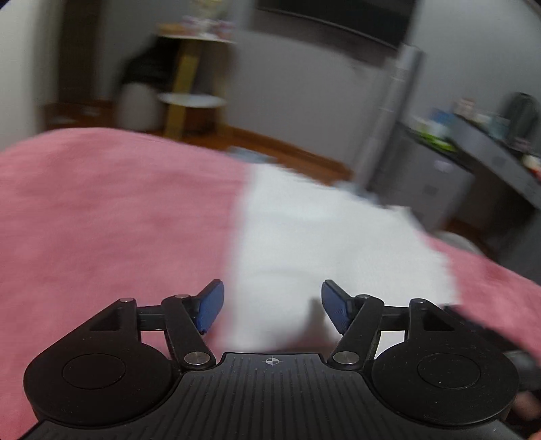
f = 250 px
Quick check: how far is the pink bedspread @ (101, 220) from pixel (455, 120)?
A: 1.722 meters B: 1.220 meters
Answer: A
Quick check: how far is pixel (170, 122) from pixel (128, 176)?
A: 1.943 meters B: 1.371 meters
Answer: B
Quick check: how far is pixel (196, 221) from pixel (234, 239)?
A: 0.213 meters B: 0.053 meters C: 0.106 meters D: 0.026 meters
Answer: B
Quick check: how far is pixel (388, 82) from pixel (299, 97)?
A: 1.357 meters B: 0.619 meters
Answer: B
